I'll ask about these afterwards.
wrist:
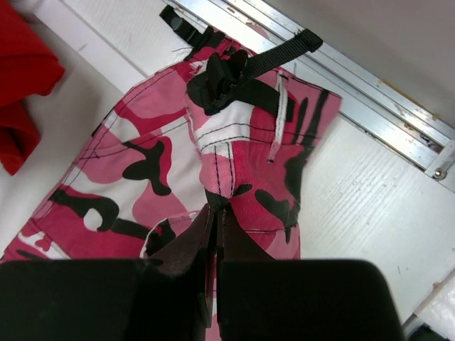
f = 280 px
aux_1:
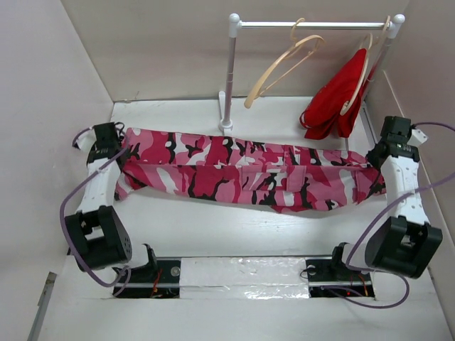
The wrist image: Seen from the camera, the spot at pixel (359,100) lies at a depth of two hundred ninety millimetres.
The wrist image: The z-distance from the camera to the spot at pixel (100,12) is two hundred ninety-eight millimetres.
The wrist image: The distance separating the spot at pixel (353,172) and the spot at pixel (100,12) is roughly three hundred twenty-one millimetres.
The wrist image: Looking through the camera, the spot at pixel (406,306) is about three hundred eight millimetres away.
